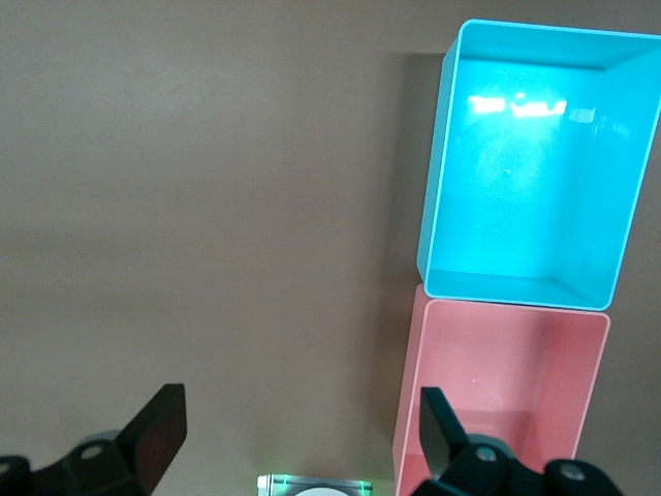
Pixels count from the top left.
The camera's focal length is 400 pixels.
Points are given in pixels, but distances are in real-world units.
Operator: Could you work out the distance between the point at 406,433 and the point at 103,67? No need to be exact.
Robot: approx. 647 mm
Operator: Give me the range from the camera to the point at 512,79. No need to be exact.
Robot: approx. 536 mm
Operator: What distance is the point at 500,408 from the camera at? No need to be exact.
Robot: approx. 645 mm
Operator: What's the distance between the point at 432,358 and the point at 335,304? No need to be exact.
Robot: approx. 176 mm
